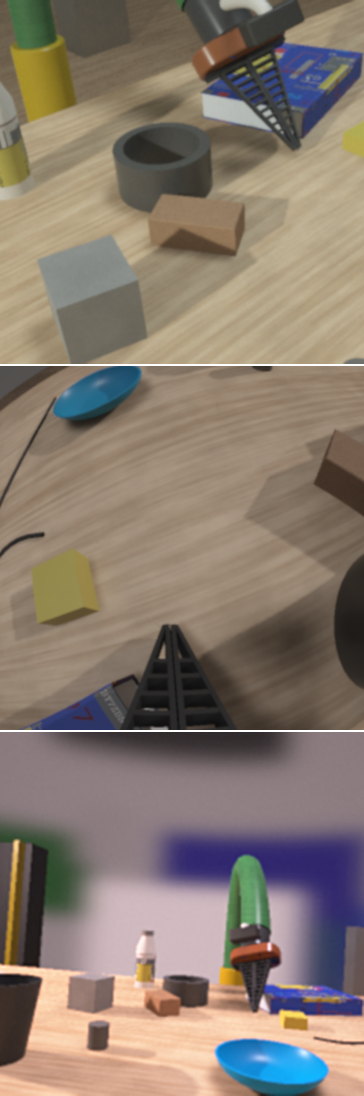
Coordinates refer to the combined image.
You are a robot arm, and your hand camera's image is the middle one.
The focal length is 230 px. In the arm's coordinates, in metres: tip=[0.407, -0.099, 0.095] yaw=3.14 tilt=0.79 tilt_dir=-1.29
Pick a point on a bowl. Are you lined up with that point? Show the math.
Bowl: at (98, 392)
Spot straight below the gripper: (172, 631)
Gap right in the picture ≈ -0.090 m
Gap up in the picture ≈ 0.282 m
Picture right, in the arm's axes = (cos(yaw), sin(yaw)) = (cos(3.14), sin(3.14)) = (-1.000, 0.002)
Picture up, in the arm's axes = (-sin(yaw), cos(yaw)) = (-0.002, -1.000)
Move = gap right × picture right + gap up × picture up = -0.090 × (-1.000, 0.002) + 0.282 × (-0.002, -1.000) = (0.089, -0.282) m
Target = tip + move = (0.407, -0.099) + (0.089, -0.282) = (0.496, -0.381) m
Length of the move = √(0.089² + (-0.282)²) = 0.296 m
Lined up (within 0.02 m)? 0.296 ≥ 0.02, so no
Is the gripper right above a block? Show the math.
Block: at (63, 588)
Spot straight below the gripper: (172, 631)
Gap right in the picture ≈ -0.064 m
Gap up in the picture ≈ 0.023 m
Picture right, in the arm's axes = (cos(yaw), sin(yaw)) = (cos(3.14), sin(3.14)) = (-1.000, 0.002)
Picture up, in the arm's axes = (-sin(yaw), cos(yaw)) = (-0.002, -1.000)
Move = gap right × picture right + gap up × picture up = -0.064 × (-1.000, 0.002) + 0.023 × (-0.002, -1.000) = (0.064, -0.023) m
Target = tip + move = (0.407, -0.099) + (0.064, -0.023) = (0.471, -0.122) m
Length of the move = √(0.064² + (-0.023)²) = 0.068 m
Lined up (within 0.02 m)? 0.068 ≥ 0.02, so no
